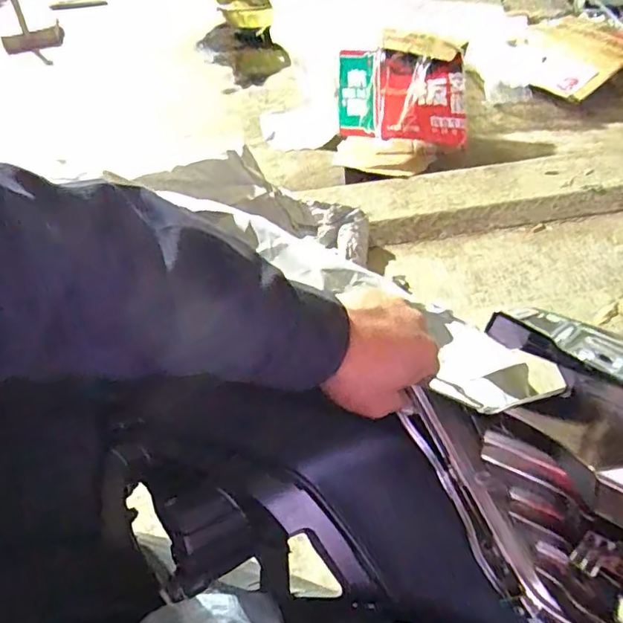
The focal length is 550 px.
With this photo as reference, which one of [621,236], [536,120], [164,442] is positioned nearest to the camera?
[164,442]

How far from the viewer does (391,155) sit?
57.55 inches

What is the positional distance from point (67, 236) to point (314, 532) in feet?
1.309

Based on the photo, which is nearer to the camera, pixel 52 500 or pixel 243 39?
pixel 52 500

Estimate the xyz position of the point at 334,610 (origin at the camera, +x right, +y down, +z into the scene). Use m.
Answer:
(0.028, 0.372, 0.682)

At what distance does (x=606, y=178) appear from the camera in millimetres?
1322

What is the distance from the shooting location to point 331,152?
5.038ft

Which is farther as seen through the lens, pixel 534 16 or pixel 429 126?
pixel 534 16

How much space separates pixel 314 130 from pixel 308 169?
8.31 inches

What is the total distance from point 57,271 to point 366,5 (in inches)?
77.81

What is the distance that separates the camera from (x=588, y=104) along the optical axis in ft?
5.213

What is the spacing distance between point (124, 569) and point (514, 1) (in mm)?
2569

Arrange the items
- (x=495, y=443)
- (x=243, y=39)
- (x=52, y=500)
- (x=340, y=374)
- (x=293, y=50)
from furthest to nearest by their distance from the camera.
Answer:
(x=243, y=39)
(x=293, y=50)
(x=52, y=500)
(x=495, y=443)
(x=340, y=374)

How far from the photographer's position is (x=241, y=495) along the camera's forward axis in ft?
1.835

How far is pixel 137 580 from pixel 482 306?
784mm

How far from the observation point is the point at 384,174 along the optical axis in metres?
1.423

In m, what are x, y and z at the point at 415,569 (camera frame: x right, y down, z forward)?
(0.109, 0.269, 0.572)

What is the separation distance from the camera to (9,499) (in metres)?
0.613

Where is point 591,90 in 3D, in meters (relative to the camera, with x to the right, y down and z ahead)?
(0.806, -0.637, 1.578)

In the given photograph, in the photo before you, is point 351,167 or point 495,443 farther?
point 351,167

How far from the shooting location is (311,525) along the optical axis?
565 millimetres

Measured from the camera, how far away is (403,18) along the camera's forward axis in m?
1.854

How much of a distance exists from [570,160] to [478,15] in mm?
782
